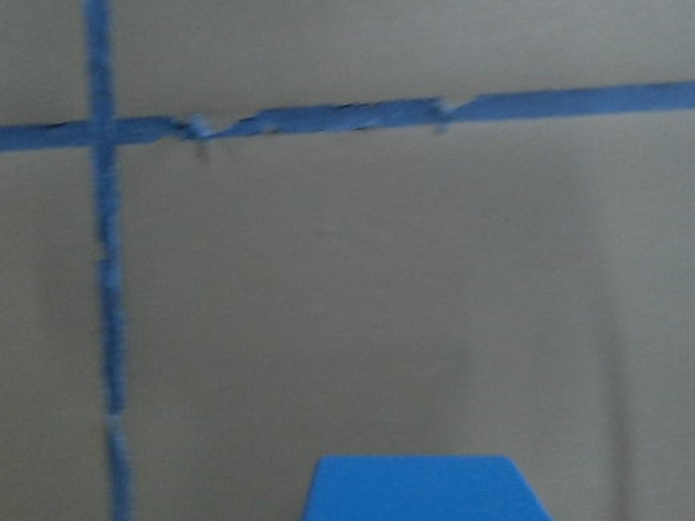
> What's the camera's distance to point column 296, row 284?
About 0.222 metres
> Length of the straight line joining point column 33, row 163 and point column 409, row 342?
About 0.155 metres
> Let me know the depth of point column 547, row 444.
About 0.212 metres
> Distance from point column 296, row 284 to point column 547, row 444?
About 0.104 metres
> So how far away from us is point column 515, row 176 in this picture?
About 0.216 metres
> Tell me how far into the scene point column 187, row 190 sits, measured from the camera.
About 0.227 metres
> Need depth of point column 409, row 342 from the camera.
About 0.218 metres
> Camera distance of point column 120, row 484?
About 0.227 metres
